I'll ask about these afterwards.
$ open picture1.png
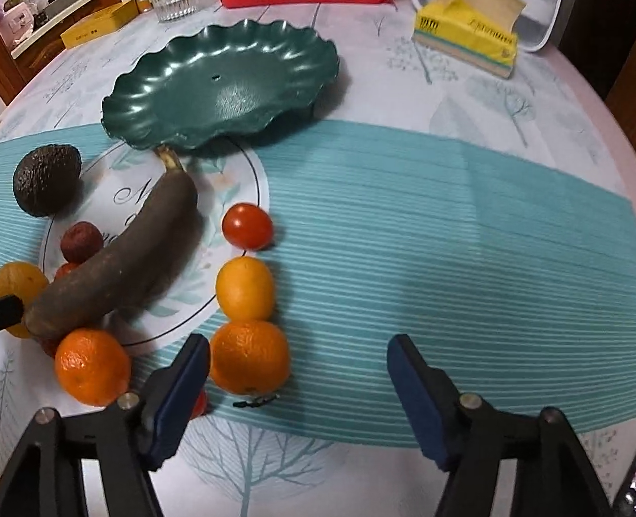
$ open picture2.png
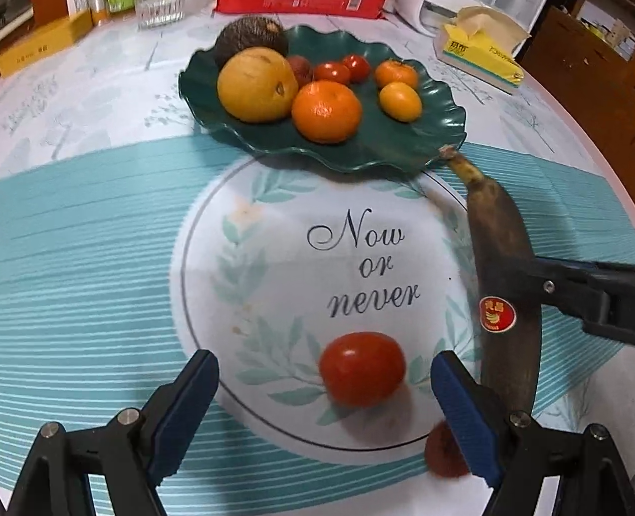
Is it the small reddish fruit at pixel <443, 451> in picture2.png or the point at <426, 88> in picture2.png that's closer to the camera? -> the small reddish fruit at pixel <443, 451> in picture2.png
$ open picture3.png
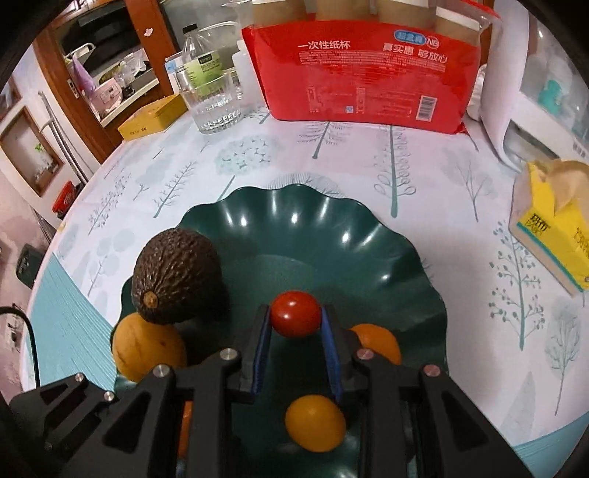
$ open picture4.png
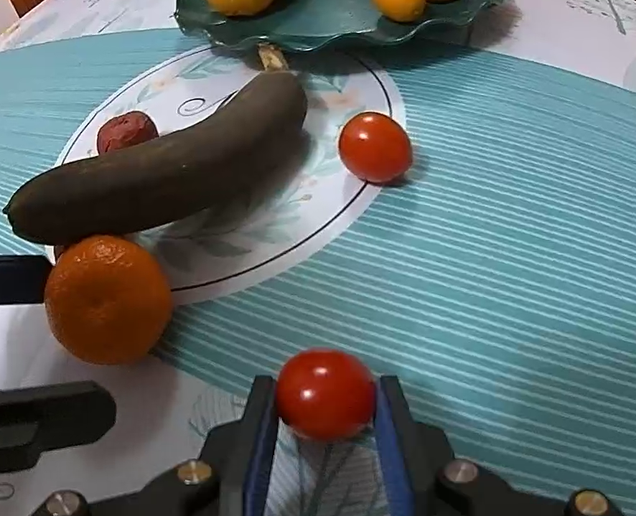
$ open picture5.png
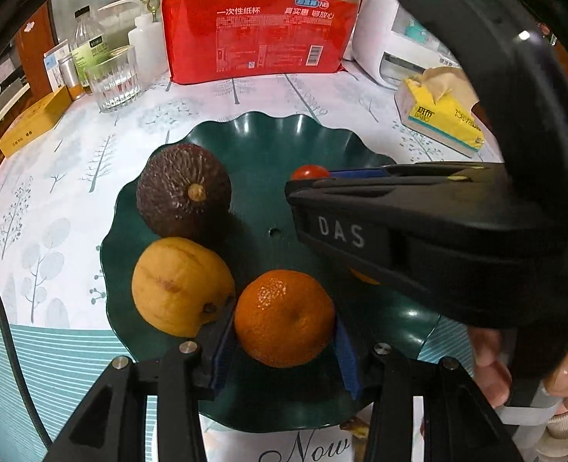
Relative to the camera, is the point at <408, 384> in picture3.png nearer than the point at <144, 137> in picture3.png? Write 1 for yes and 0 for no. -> 1
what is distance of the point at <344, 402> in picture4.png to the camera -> approximately 107 mm
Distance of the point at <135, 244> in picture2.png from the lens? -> approximately 148 mm
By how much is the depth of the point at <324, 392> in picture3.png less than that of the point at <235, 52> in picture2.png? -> 68 mm
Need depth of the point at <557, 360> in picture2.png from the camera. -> approximately 155 mm
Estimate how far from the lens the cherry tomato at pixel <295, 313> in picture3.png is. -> approximately 109 mm
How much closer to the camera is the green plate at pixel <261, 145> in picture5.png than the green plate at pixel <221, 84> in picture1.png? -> 60 mm
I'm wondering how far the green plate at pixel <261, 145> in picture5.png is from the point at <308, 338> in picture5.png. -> approximately 164 mm
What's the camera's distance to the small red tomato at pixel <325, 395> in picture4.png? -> approximately 107 mm
